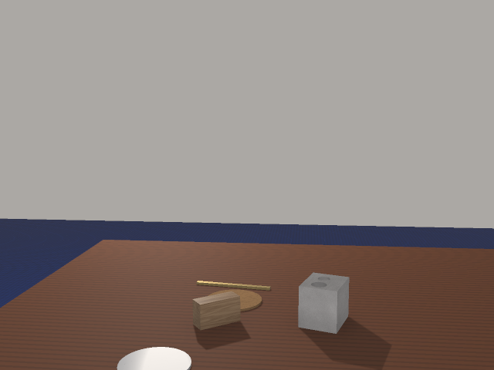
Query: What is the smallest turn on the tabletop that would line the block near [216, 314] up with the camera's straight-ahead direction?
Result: roughly 59 deg
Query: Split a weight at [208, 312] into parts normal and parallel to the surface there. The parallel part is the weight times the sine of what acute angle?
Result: roughly 90 deg
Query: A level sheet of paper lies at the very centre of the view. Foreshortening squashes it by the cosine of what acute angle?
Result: roughly 81 deg
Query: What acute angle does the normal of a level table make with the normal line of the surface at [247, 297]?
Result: roughly 0 deg
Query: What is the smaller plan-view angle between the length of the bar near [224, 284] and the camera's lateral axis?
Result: roughly 14 deg
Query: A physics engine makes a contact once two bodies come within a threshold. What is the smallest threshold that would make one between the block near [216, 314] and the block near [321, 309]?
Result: roughly 10 cm
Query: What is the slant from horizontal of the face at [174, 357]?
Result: roughly 0 deg
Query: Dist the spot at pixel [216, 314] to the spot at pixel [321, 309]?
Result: roughly 17 cm
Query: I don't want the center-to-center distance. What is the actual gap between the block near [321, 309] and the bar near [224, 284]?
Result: roughly 12 cm
